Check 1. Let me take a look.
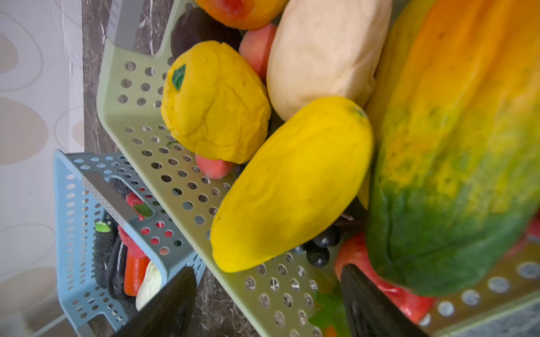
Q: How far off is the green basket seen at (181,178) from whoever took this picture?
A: approximately 170 mm
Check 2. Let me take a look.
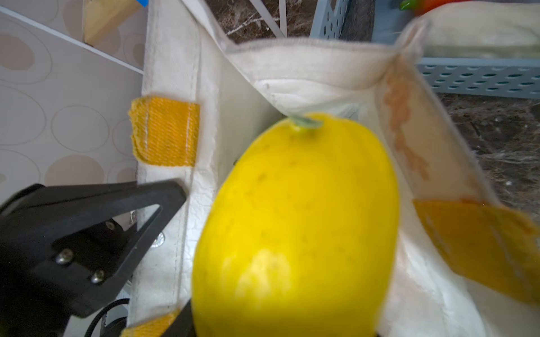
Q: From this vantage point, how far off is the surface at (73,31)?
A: approximately 422 mm
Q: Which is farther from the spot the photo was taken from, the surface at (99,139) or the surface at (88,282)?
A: the surface at (99,139)
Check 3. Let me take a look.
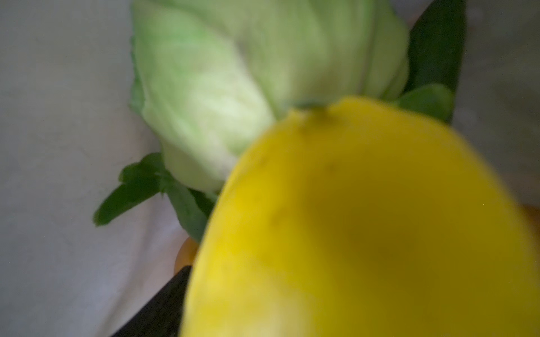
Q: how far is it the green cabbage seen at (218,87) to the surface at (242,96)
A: approximately 8 mm
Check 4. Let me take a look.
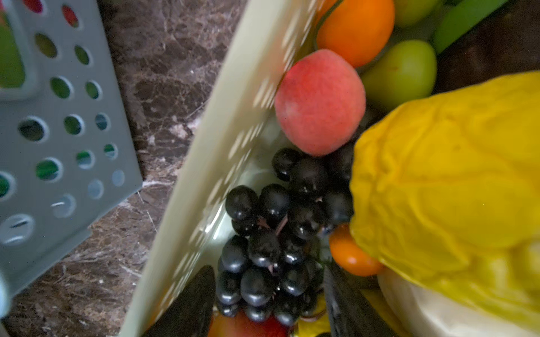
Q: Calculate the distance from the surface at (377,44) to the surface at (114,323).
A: approximately 287 mm
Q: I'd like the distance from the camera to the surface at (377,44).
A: approximately 86 mm
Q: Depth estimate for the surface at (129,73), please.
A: approximately 115 mm
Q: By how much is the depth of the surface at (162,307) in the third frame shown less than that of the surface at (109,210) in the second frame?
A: 38 mm
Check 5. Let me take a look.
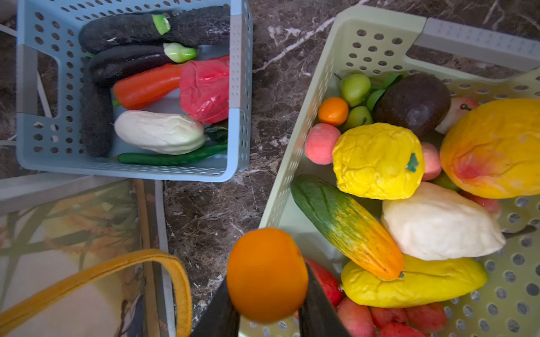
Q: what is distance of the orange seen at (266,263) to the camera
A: approximately 69 mm
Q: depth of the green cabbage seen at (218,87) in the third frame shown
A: approximately 58 mm
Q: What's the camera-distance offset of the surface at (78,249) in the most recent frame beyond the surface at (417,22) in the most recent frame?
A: approximately 40 mm
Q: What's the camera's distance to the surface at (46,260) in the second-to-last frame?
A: approximately 73 mm
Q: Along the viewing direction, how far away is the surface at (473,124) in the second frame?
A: approximately 208 mm
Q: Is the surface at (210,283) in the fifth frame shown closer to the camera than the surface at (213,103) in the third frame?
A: no
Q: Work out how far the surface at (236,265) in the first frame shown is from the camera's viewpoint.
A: approximately 119 mm
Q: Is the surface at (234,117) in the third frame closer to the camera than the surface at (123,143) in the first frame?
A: yes
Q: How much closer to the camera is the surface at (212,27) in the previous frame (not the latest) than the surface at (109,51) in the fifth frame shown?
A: 151 mm
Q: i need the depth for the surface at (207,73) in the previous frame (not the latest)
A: approximately 113 mm
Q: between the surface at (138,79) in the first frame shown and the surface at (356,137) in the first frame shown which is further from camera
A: the surface at (138,79) in the first frame shown
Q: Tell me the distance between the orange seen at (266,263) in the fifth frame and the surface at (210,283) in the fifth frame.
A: approximately 262 mm
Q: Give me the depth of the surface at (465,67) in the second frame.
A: approximately 158 mm
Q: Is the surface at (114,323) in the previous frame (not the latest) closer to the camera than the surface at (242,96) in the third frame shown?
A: no
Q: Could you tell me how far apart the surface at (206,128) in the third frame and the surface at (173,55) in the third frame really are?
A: approximately 23 mm
